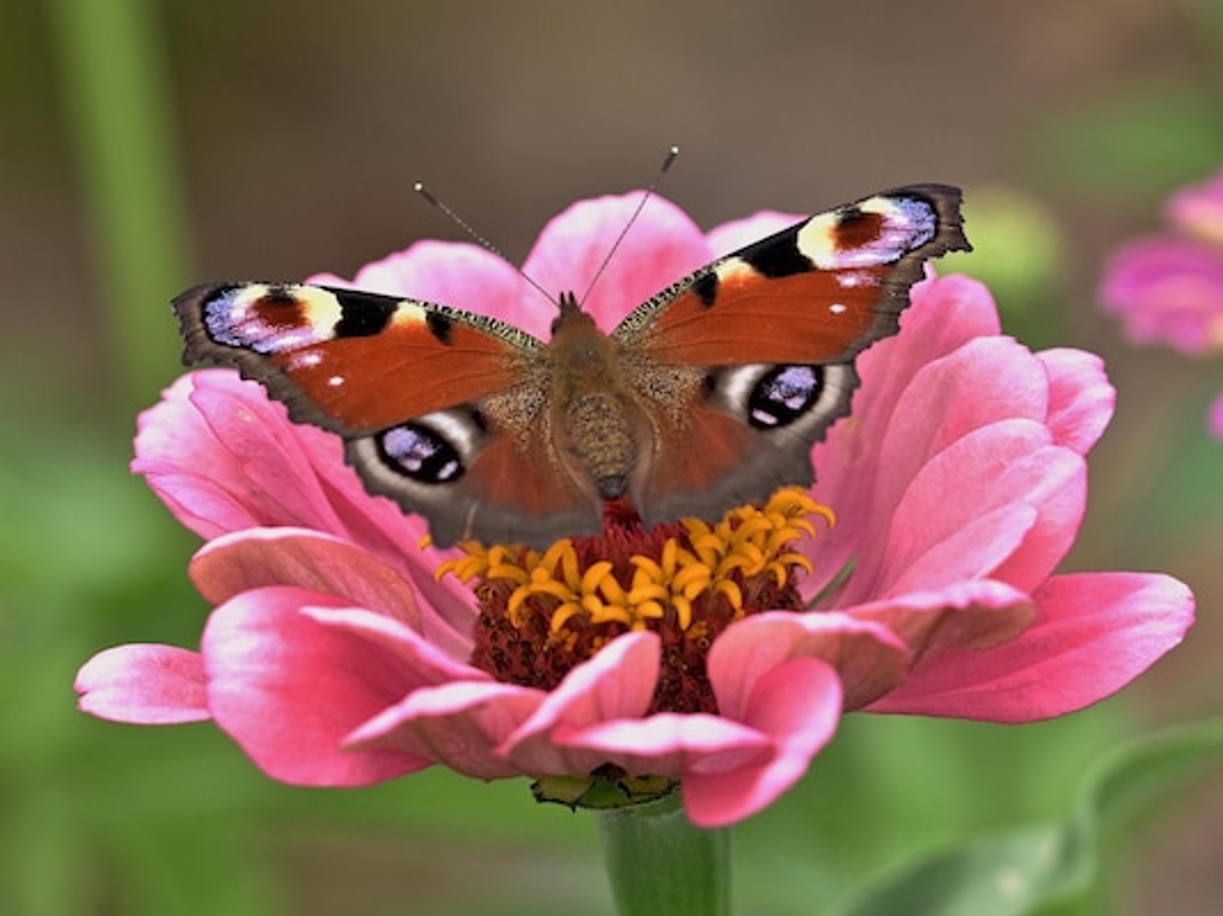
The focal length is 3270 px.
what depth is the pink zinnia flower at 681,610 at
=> 22.2 cm
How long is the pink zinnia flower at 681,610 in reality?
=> 7.2 cm
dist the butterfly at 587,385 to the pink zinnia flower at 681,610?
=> 1.7 cm
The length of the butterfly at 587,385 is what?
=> 5.2 cm
